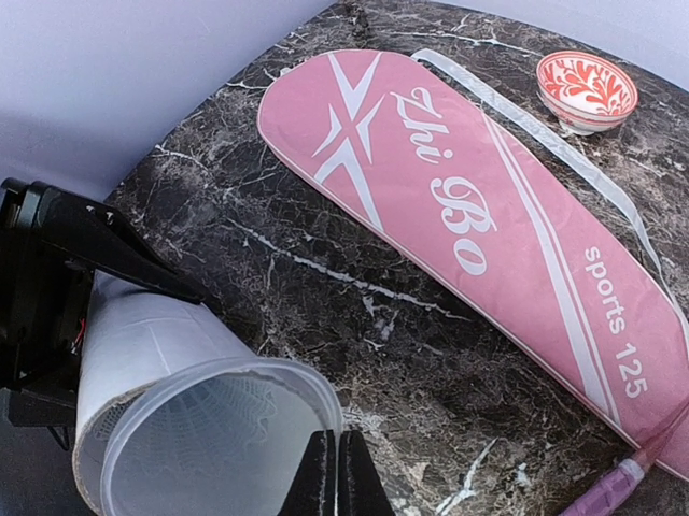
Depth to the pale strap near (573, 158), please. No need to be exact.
308mm
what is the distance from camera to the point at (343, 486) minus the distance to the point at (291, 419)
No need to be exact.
-37mm
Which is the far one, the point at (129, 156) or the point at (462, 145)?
the point at (129, 156)
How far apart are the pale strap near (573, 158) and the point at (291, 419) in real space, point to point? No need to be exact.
356mm
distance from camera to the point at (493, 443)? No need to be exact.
232mm
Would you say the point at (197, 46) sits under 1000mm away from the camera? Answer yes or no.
yes
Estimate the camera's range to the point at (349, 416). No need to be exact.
274mm
